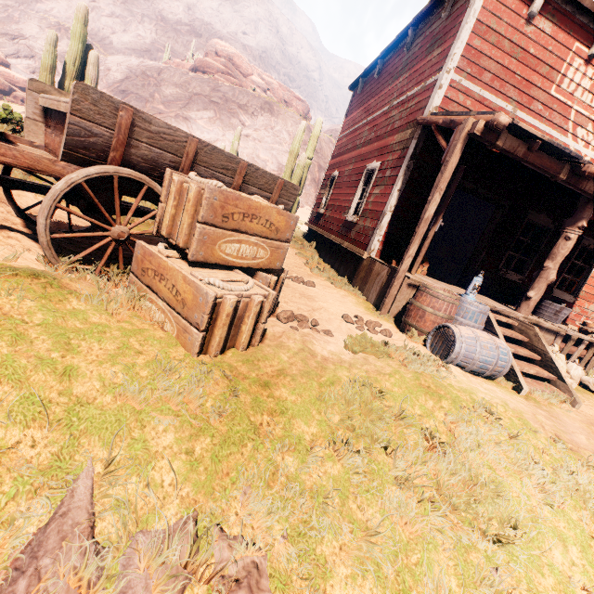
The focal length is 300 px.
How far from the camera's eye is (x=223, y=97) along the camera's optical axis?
34.2m

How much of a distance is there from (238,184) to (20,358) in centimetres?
276

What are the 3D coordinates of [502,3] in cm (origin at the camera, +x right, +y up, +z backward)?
(410, 585, -592)

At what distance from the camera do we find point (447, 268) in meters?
14.1

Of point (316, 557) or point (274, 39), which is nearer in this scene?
point (316, 557)

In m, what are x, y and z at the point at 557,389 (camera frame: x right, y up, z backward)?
(4.31, -1.53, -4.91)

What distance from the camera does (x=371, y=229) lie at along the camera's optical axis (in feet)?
24.5

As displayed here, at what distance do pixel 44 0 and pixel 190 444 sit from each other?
91679mm

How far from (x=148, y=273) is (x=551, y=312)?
29.1 feet

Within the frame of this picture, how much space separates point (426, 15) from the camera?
770 centimetres

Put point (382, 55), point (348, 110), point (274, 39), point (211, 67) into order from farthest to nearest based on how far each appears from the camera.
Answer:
point (274, 39)
point (211, 67)
point (348, 110)
point (382, 55)

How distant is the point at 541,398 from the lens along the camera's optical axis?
4.36 m

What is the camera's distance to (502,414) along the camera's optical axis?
3238mm

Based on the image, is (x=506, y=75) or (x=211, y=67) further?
(x=211, y=67)

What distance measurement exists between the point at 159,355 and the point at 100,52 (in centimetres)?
7149

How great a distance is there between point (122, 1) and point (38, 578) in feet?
305

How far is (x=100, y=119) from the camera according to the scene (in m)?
2.38

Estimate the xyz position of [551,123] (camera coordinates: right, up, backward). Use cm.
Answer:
(590, 401, -688)

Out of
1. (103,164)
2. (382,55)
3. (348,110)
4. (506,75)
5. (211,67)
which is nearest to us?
(103,164)

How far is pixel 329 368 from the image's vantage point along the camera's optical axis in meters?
2.68

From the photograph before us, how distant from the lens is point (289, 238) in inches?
119

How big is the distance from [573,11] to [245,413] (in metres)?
9.94
